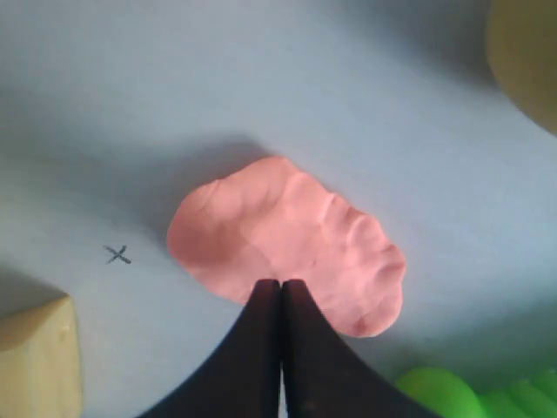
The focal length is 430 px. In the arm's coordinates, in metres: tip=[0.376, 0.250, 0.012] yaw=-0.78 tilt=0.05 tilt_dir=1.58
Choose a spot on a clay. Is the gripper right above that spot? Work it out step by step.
Clay: at (262, 222)
Where the gripper would land: (283, 271)
Offset right in the picture: about -0.007 m
Offset up in the picture: about 0.017 m
Picture right, in the arm's axes = (cos(yaw), sin(yaw)) = (cos(-0.78), sin(-0.78)) = (0.711, -0.703)
Picture up, in the arm's axes = (-sin(yaw), cos(yaw)) = (0.703, 0.711)
Move = offset right * picture right + offset up * picture up = -0.007 * (0.711, -0.703) + 0.017 * (0.703, 0.711) = (0.007, 0.017) m
Goal = tip + move = (0.376, 0.250) + (0.007, 0.017) = (0.383, 0.267) m
Distance to move = sqrt(0.007^2 + 0.017^2) = 0.018 m
Lined up (within 0.02 m)? 0.018 < 0.02, so yes
